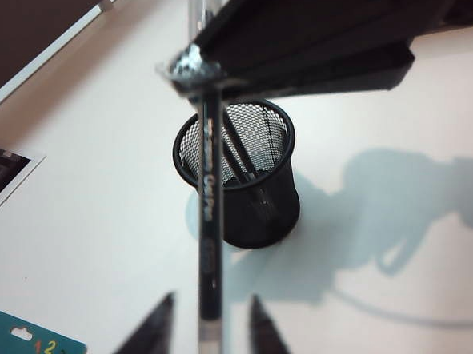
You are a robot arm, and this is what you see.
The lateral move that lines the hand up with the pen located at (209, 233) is 0.3 centimeters left.
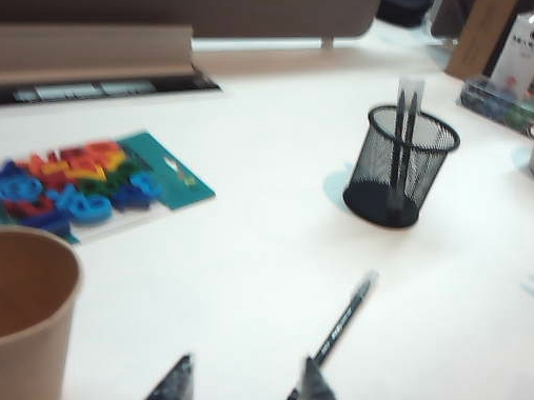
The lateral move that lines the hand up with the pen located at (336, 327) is 3.9 centimeters right.
